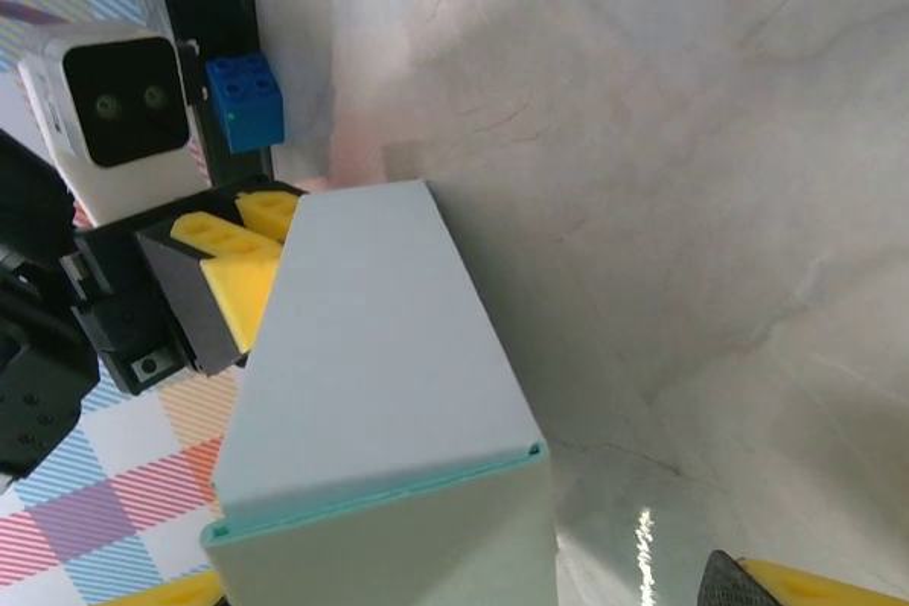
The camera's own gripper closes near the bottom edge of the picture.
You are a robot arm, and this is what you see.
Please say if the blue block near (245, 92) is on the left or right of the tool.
left
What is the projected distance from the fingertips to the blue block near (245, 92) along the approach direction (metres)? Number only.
0.288
